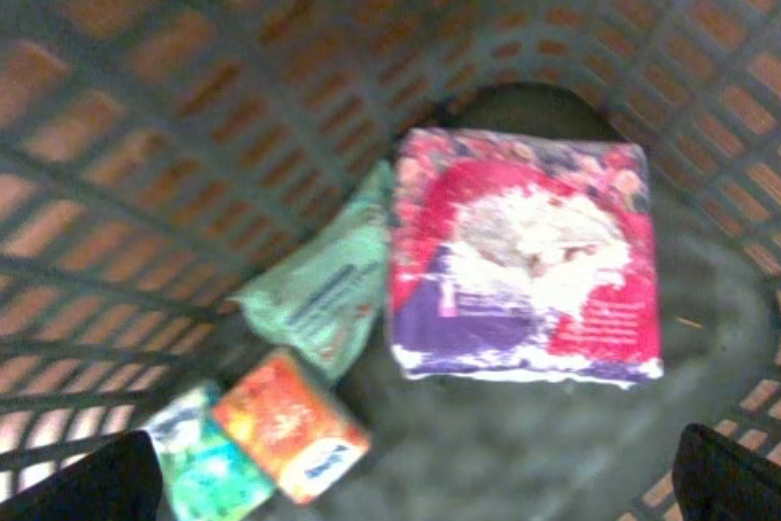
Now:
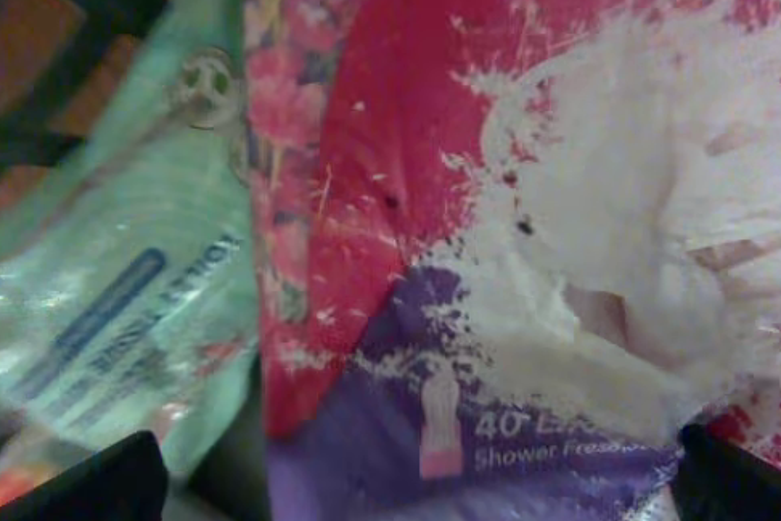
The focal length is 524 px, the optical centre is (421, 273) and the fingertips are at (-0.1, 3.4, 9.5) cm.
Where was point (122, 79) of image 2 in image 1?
[341, 210]
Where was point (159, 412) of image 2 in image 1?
[339, 332]
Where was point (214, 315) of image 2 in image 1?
[365, 293]
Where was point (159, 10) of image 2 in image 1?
[354, 190]
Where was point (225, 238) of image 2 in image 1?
[375, 262]
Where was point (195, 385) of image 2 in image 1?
[354, 322]
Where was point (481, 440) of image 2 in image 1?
[461, 305]
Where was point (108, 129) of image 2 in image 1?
[336, 225]
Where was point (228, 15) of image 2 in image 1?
[382, 192]
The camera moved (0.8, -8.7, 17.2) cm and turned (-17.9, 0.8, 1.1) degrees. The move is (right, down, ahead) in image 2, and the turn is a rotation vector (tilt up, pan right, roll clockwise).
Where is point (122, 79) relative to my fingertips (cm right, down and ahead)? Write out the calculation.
In image 1: (341, 210)
Lens distortion: small
Corrected for the turn = (341, 210) rotated by (17.9, -0.8, -1.1) degrees = (323, 33)
Shift in x = 323 − 122 = 201 px
Pixels from centre = 323 − 421 = -98 px
Depth = (focal length × move right − pixels from centre × move ahead) / shift = (524 × 0.8 − (-98) × 17.2) / 201 = (419.2 − (-1685.6)) / 201 = 2104.8 / 201 = 10.5 cm
Right of the camera = (x − centre x) × depth / focal length = (122 − 421) × 10.5 / 524 = -6.0 cm
Down from the camera = (y − centre y) × depth / focal length = (79 − 273) × 10.5 / 524 = -3.9 cm
From the fingertips = (right, down, depth) − fingertips = (-6.0, -3.9, 10.5) − (-0.1, 3.4, 9.5) = (-5.9, -7.3, 1.0) cm
Between the fingers? no
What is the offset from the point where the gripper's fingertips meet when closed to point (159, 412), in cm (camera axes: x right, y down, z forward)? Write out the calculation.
In image 1: (339, 332)
Lens distortion: small
Corrected for the turn = (339, 332) rotated by (17.9, -0.8, -1.1) degrees = (330, 168)
Shift in y = 168 − 412 = -244 px
Pixels from centre = 168 − 273 = -105 px
Depth = (focal length × move down − pixels from centre × move ahead) / shift = (524 × (-8.7) − (-105) × 17.2) / (-244) = (-4558.8 − (-1806)) / (-244) = -2752.8 / (-244) = 11.3 cm
Right of the camera = (x − centre x) × depth / focal length = (159 − 421) × 11.3 / 524 = -5.7 cm
Down from the camera = (y − centre y) × depth / focal length = (412 − 273) × 11.3 / 524 = 3.0 cm
From the fingertips = (right, down, depth) − fingertips = (-5.7, 3.0, 11.3) − (-0.1, 3.4, 9.5) = (-5.6, -0.4, 1.8) cm
Between the fingers? no
